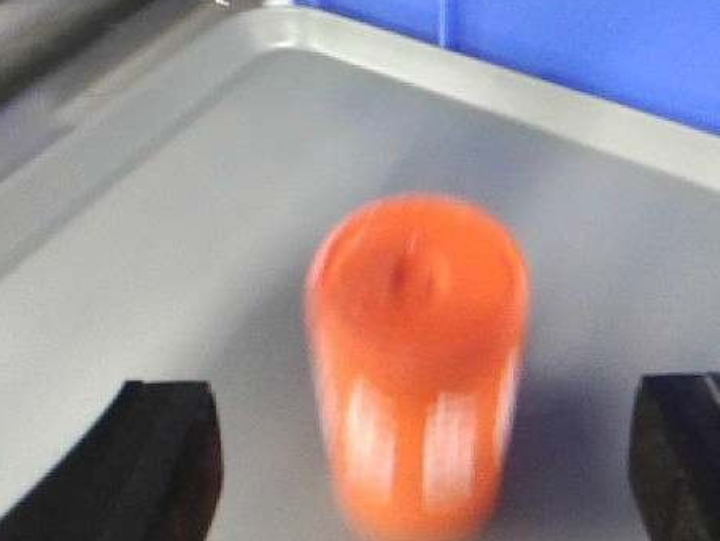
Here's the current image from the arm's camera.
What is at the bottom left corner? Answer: A dark gripper finger.
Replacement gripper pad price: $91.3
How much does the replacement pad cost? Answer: $91.3
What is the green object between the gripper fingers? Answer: It's orange, not green; a rounded, tapered object.
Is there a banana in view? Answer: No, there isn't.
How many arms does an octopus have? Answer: An octopus has eight arms.
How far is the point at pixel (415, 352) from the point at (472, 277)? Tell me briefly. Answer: Approximately 2.2 cm.
